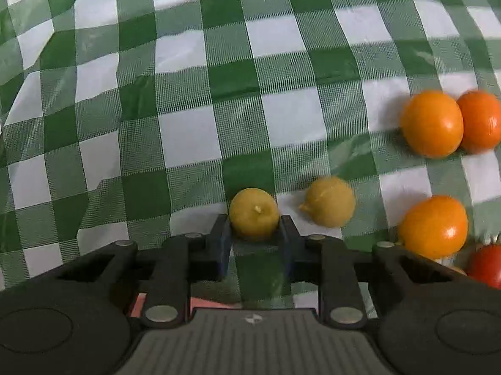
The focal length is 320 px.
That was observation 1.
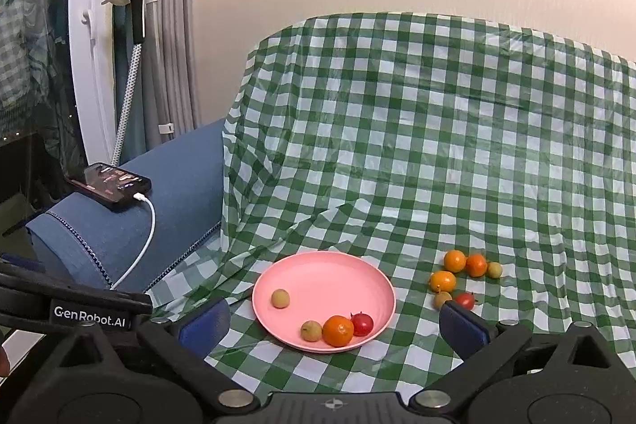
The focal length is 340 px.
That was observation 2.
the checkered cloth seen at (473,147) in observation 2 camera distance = 27.2 in
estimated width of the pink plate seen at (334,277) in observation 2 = 7.7 in
